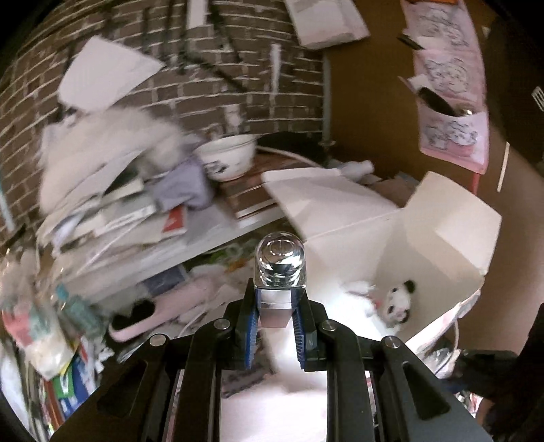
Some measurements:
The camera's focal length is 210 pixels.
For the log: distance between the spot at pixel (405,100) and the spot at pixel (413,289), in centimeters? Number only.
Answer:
47.0
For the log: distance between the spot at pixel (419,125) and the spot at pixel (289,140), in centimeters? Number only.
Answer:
34.2
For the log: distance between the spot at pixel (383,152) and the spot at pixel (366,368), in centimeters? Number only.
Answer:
61.4
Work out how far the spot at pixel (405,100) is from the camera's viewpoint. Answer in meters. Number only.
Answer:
0.382
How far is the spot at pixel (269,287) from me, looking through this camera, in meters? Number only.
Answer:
0.087
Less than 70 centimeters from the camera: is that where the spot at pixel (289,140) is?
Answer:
yes
